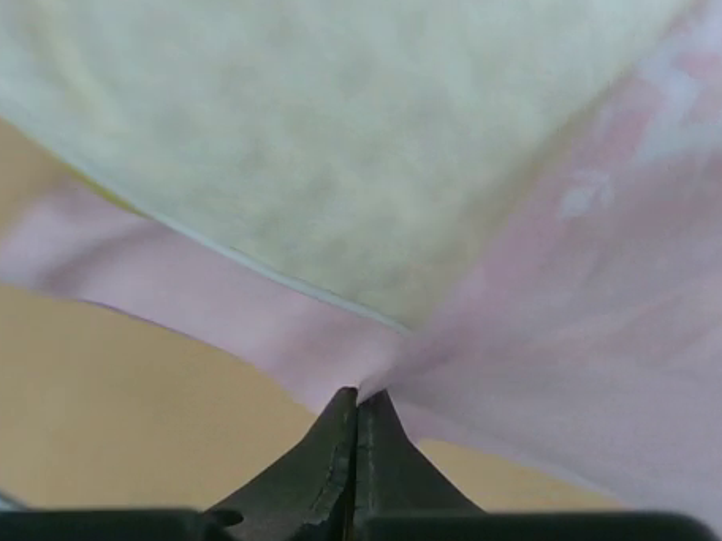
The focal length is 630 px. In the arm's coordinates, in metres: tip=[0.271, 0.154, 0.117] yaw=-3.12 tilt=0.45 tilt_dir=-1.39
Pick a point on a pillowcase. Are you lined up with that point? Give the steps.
Pillowcase: at (699, 252)
Going straight down, the gripper lands at: (386, 285)
Error right in the picture ≈ 0.099 m
Error up in the picture ≈ 0.016 m
Picture right, in the arm's axes = (cos(yaw), sin(yaw)) = (cos(-3.12), sin(-3.12)) = (-1.000, -0.022)
Picture up, in the arm's axes = (-sin(yaw), cos(yaw)) = (0.022, -1.000)
Move = error right × picture right + error up × picture up = 0.099 × (-1.000, -0.022) + 0.016 × (0.022, -1.000) = (-0.099, -0.018) m
Target = tip + move = (0.271, 0.154) + (-0.099, -0.018) = (0.172, 0.136) m
Distance to move = √((-0.099)² + (-0.018)²) = 0.101 m
Lined up (within 0.02 m)? 0.101 ≥ 0.02, so no
